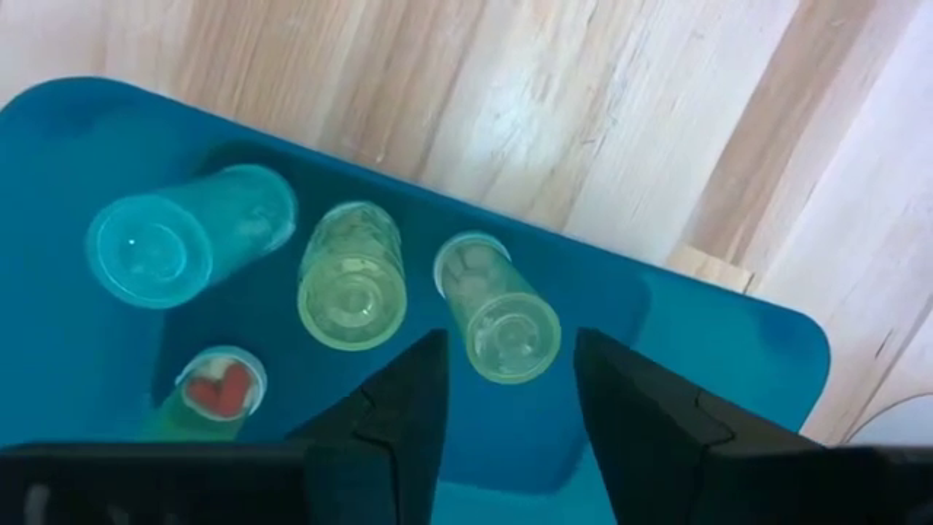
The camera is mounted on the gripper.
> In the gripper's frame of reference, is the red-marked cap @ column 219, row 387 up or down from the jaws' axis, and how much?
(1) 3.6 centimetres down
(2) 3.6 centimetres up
(1) 3.6 centimetres down
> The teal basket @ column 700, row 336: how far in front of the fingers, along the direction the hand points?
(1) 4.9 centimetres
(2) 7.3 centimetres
(1) 4.9 centimetres
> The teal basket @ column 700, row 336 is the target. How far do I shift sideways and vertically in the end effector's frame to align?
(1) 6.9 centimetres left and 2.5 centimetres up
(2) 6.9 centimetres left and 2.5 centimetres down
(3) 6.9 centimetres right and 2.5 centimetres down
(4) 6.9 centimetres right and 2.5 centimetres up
(3) 6.9 centimetres right and 2.5 centimetres down
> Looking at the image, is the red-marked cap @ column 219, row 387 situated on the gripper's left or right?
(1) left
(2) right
(1) left
